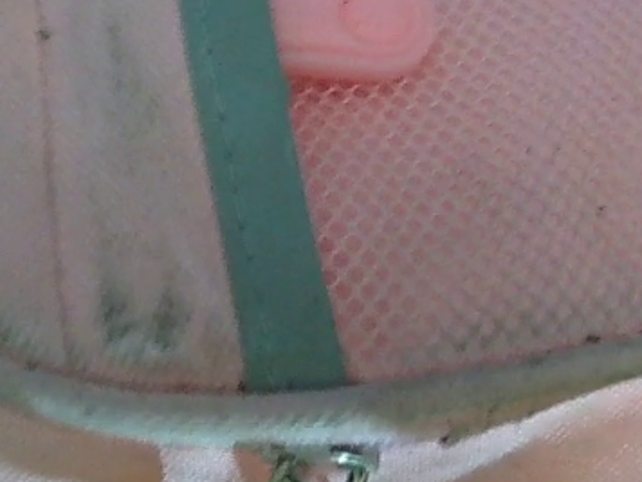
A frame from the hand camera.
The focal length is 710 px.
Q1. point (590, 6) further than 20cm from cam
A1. No

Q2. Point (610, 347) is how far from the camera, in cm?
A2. 8.0

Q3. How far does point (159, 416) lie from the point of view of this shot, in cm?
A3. 7.8

